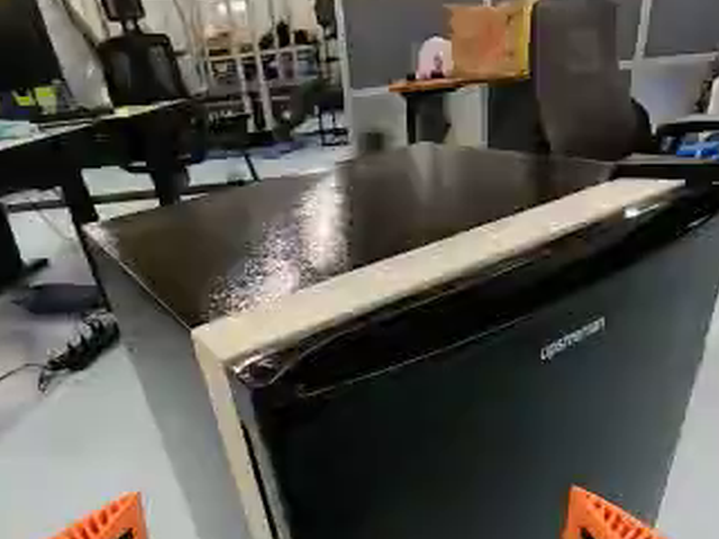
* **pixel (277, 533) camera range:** 30.1 cm
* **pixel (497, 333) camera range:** 32.8 cm
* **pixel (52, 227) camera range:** 391.4 cm
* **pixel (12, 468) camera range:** 138.9 cm
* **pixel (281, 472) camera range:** 26.5 cm
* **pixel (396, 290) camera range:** 32.4 cm
